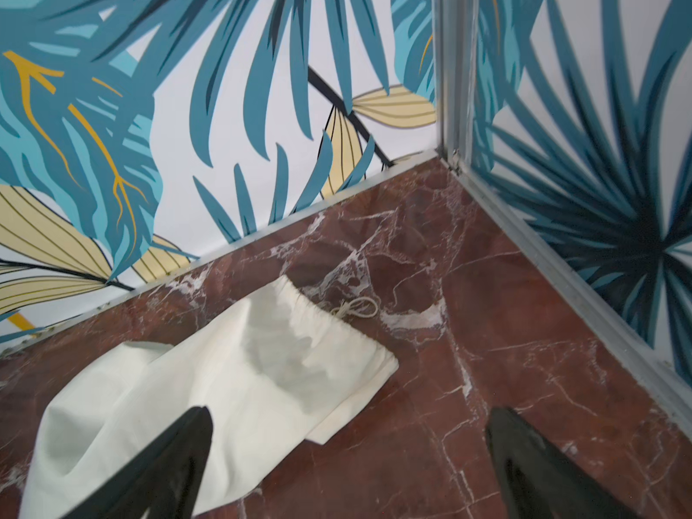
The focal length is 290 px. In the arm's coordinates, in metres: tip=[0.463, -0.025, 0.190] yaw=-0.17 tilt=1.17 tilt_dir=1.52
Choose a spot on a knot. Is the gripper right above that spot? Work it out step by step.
Knot: pixel (347, 309)
Spot straight below the gripper: (408, 475)
Offset right in the picture ≈ -0.047 m
Offset up in the picture ≈ 0.135 m
Picture right, in the arm's axes = (cos(yaw), sin(yaw)) = (cos(-0.17), sin(-0.17)) = (0.986, -0.169)
Picture up, in the arm's axes = (-sin(yaw), cos(yaw)) = (0.169, 0.986)
Move = offset right × picture right + offset up × picture up = -0.047 × (0.986, -0.169) + 0.135 × (0.169, 0.986) = (-0.024, 0.141) m
Target = tip + move = (0.463, -0.025) + (-0.024, 0.141) = (0.439, 0.116) m
Distance to move = √((-0.024)² + 0.141²) = 0.143 m
Lined up (within 0.02 m)? 0.143 ≥ 0.02, so no
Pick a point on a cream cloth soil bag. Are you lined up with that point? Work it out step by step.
Cream cloth soil bag: pixel (283, 372)
Spot straight below the gripper: (408, 475)
Offset right in the picture ≈ -0.078 m
Offset up in the picture ≈ 0.055 m
Picture right, in the arm's axes = (cos(yaw), sin(yaw)) = (cos(-0.17), sin(-0.17)) = (0.986, -0.169)
Picture up, in the arm's axes = (-sin(yaw), cos(yaw)) = (0.169, 0.986)
Move = offset right × picture right + offset up × picture up = -0.078 × (0.986, -0.169) + 0.055 × (0.169, 0.986) = (-0.068, 0.067) m
Target = tip + move = (0.463, -0.025) + (-0.068, 0.067) = (0.395, 0.042) m
Distance to move = √((-0.068)² + 0.067²) = 0.095 m
Lined up (within 0.02 m)? 0.095 ≥ 0.02, so no
